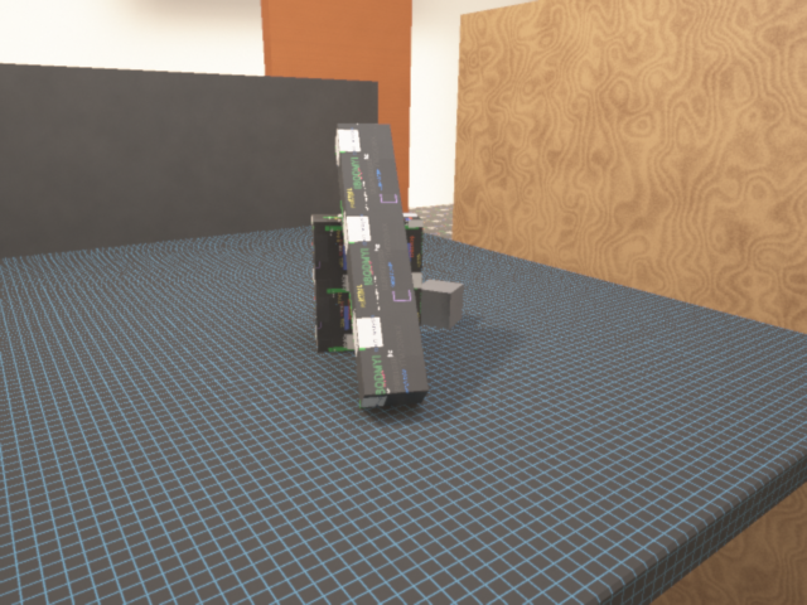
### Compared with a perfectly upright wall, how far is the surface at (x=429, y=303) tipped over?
0°.

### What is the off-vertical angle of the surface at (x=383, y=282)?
43°.

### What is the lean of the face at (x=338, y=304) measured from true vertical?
0°.

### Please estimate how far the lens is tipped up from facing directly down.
72°.

